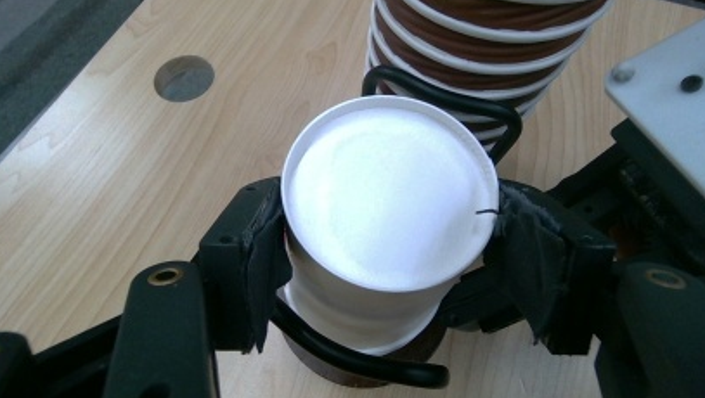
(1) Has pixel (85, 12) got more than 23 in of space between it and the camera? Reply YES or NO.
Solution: YES
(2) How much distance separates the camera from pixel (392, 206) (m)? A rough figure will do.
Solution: 0.10 m from the camera.
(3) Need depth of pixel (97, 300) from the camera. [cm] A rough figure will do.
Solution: Close to 24 cm.
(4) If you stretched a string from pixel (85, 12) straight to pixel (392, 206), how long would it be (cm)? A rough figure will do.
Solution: approx 159 cm
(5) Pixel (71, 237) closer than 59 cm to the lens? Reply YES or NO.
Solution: YES
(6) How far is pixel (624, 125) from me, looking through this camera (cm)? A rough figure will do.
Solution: Looks like 15 cm.
